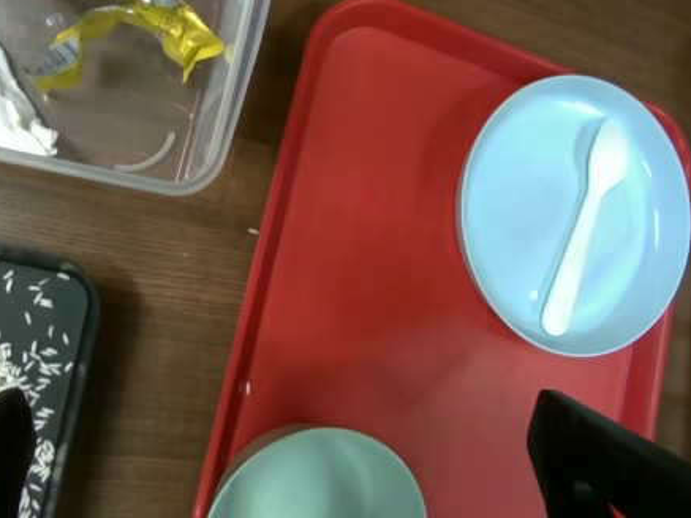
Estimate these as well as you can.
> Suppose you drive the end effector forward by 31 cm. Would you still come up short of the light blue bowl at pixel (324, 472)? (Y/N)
N
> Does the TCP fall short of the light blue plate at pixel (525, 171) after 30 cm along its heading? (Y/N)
N
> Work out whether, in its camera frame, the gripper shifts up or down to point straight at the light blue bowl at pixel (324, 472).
Down
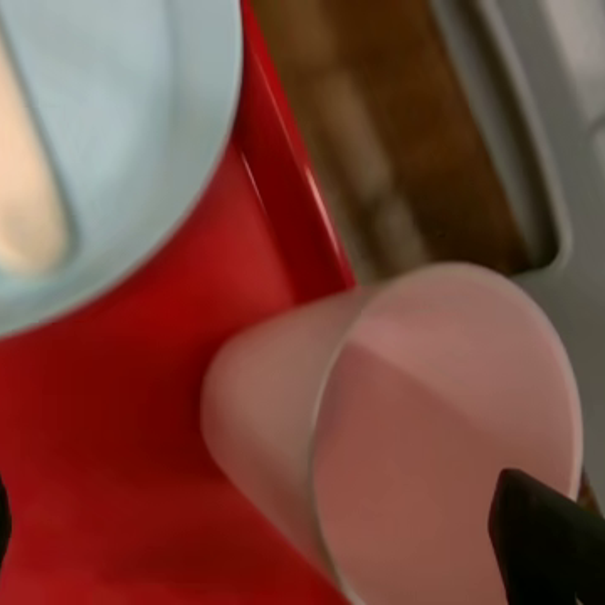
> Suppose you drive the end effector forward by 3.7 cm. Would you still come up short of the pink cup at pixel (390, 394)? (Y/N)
Y
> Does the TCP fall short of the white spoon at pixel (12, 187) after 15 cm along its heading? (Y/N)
N
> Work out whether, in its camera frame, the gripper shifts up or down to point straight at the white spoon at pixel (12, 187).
Up
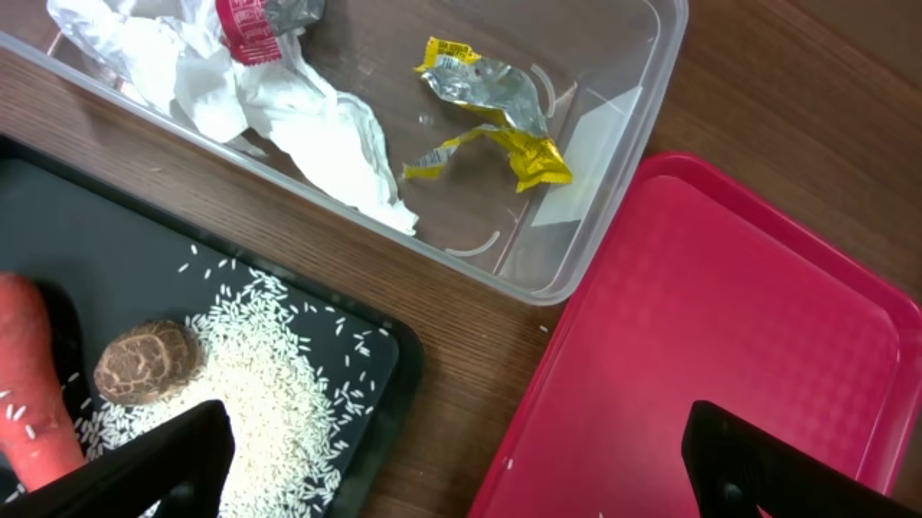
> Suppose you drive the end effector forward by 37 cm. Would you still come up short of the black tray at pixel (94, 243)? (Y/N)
N
